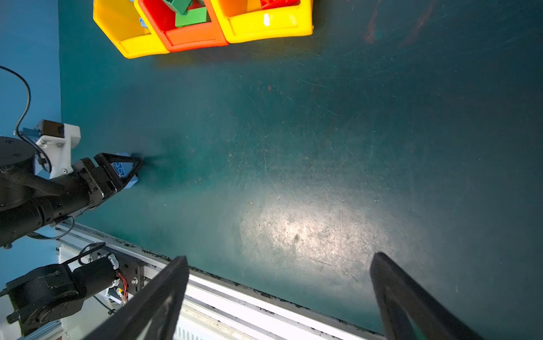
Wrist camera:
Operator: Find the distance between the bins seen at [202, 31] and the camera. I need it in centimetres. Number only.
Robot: 26.5
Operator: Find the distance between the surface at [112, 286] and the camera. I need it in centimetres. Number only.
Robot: 40.8
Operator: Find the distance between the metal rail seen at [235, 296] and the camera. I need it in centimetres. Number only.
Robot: 30.1
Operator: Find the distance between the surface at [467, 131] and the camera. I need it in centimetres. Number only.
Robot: 18.6
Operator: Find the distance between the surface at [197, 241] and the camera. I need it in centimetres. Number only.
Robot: 33.6
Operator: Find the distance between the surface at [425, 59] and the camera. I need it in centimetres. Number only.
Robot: 19.8
